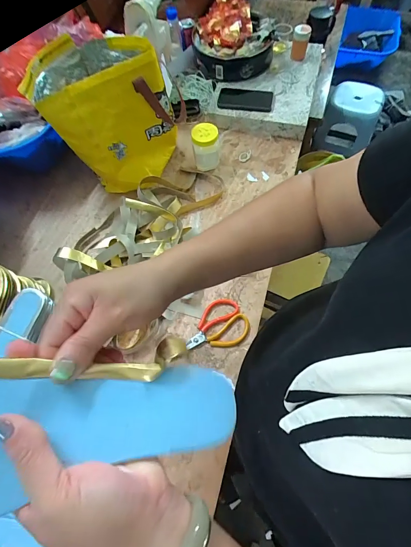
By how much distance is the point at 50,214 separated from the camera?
85.0cm

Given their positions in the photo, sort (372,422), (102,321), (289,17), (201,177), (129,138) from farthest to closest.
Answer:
(289,17)
(201,177)
(129,138)
(102,321)
(372,422)

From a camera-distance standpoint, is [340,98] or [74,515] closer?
[74,515]

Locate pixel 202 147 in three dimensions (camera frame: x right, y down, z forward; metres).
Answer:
(-0.008, -0.336, 0.804)

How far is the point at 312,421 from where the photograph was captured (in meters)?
0.188

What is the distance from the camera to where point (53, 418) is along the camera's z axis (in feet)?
0.661

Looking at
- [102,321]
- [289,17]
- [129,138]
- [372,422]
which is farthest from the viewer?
[289,17]

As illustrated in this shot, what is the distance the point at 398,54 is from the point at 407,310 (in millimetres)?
2741

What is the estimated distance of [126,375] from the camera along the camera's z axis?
233 mm

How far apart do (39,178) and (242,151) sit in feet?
1.965

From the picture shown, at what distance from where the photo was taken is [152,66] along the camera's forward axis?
0.659 metres

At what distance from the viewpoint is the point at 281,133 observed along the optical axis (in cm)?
89.2

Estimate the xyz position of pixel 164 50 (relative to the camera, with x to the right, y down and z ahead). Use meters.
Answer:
(-0.147, -0.798, 1.074)

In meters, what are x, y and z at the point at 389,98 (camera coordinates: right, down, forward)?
(1.145, -1.093, 1.877)

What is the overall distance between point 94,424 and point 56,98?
69.6 centimetres

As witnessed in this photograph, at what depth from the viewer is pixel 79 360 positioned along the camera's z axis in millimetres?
211

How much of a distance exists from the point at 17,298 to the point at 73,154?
0.441 meters

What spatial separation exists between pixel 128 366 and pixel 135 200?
61.8 centimetres

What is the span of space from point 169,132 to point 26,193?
465mm

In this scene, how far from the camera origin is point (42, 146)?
75.4 centimetres

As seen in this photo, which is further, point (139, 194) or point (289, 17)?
point (289, 17)

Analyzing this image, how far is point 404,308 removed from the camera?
0.568 feet

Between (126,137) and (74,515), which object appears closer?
(74,515)
